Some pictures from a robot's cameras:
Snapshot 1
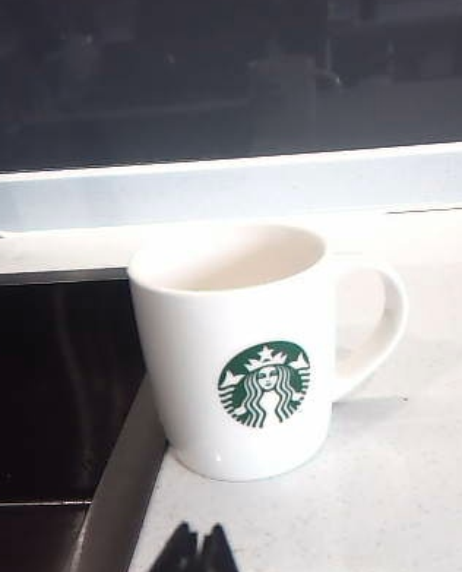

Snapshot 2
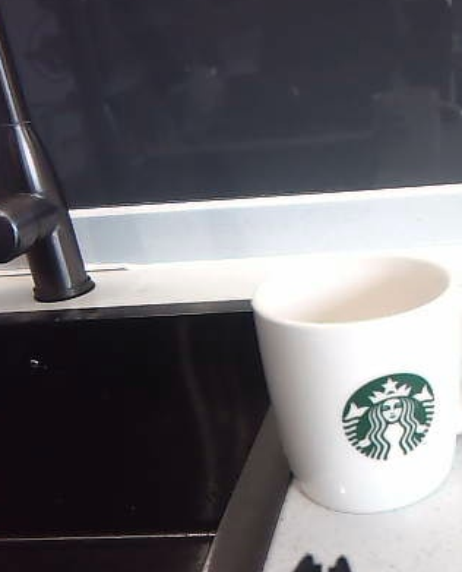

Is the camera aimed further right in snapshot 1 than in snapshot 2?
yes
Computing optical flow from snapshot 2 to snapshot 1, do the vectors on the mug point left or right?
left
